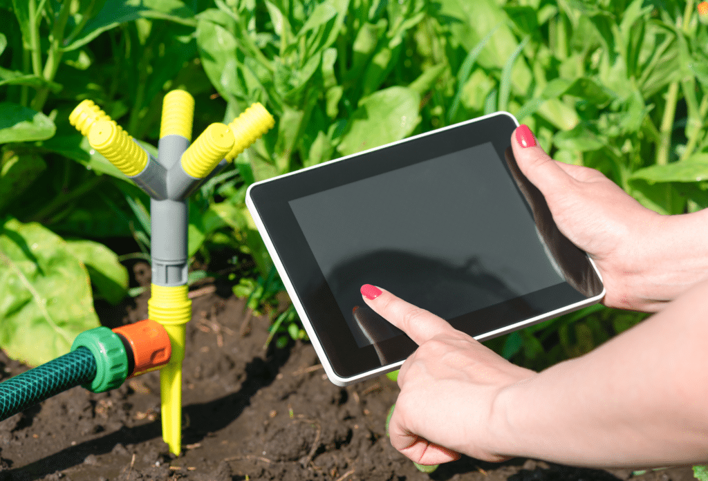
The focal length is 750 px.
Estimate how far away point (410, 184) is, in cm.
45.7
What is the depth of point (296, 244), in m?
0.423
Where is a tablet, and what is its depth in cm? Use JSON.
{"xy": [419, 242], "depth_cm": 44.6}
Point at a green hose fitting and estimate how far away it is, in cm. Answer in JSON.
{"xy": [104, 358], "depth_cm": 40.9}
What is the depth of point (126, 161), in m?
0.401
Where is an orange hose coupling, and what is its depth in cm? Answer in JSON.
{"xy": [146, 345], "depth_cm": 42.3}
